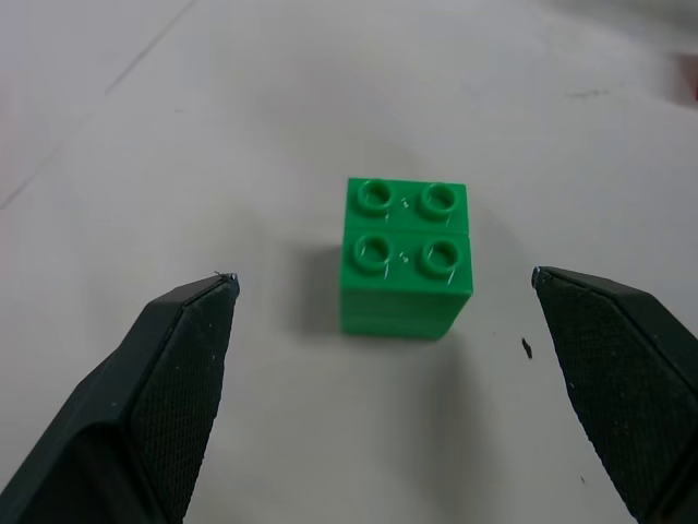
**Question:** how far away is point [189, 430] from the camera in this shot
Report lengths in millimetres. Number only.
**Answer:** 70

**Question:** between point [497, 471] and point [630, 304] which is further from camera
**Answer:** point [497, 471]

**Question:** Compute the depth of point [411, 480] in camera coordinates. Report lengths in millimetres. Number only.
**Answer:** 114

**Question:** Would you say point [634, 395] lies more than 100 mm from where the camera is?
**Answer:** no

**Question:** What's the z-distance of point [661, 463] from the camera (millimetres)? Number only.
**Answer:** 61

